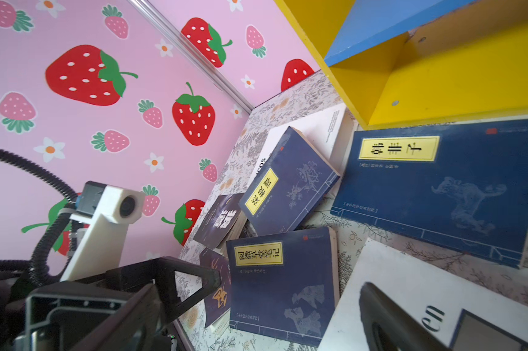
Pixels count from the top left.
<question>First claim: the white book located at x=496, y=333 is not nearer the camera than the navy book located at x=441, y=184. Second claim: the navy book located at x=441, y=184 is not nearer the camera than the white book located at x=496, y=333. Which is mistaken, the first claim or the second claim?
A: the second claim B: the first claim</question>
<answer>B</answer>
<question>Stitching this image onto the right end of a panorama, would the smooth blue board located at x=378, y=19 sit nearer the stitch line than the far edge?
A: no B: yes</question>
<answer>A</answer>
